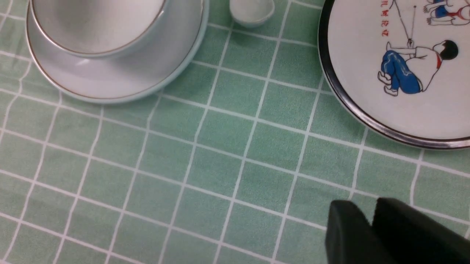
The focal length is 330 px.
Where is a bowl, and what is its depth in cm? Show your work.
Pixel: (93, 28)
Edges: (39, 29), (155, 29)
Span in the image = 155 − 39 = 116 px
Real span ≈ 10.6 cm
Depth = focal length × real span ÷ span in the image = 330 × 10.6 ÷ 116 = 30.2 cm
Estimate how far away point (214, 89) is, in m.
0.318
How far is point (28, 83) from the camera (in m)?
0.341
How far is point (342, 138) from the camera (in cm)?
29.8
